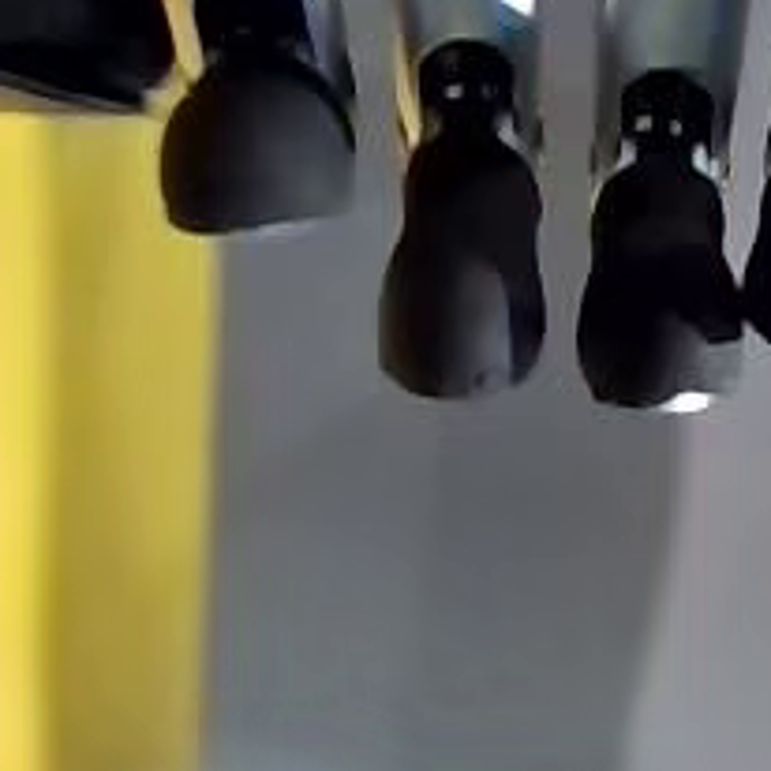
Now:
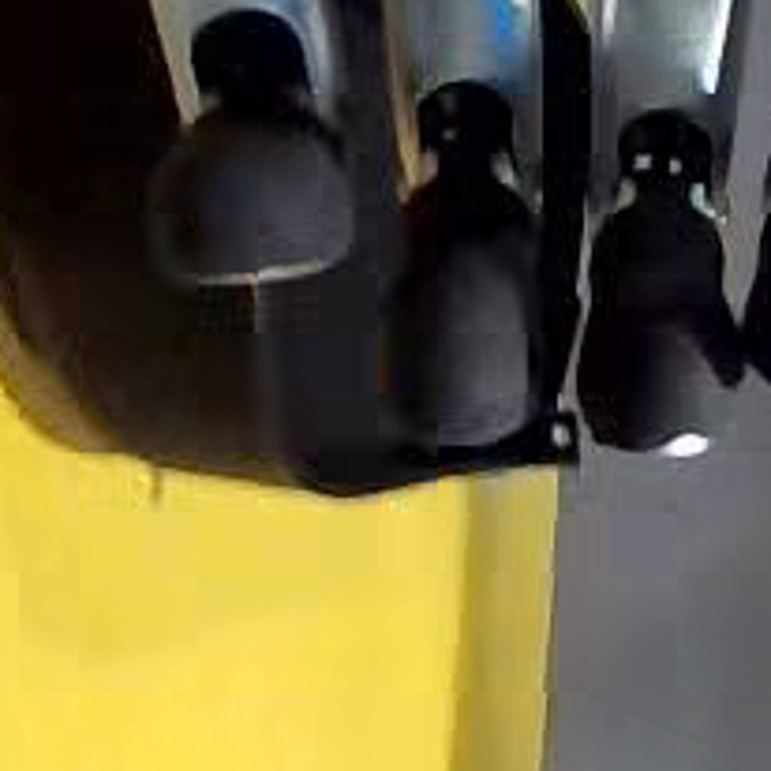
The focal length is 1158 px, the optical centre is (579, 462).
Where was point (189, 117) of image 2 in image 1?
on the gripper
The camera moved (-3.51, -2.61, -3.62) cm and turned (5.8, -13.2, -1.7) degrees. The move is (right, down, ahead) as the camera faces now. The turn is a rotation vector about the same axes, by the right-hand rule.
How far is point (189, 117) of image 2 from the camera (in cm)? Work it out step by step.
Same point in image 1: it moves with the camera, so can't triangulate
Depth ≈ 11.2 cm
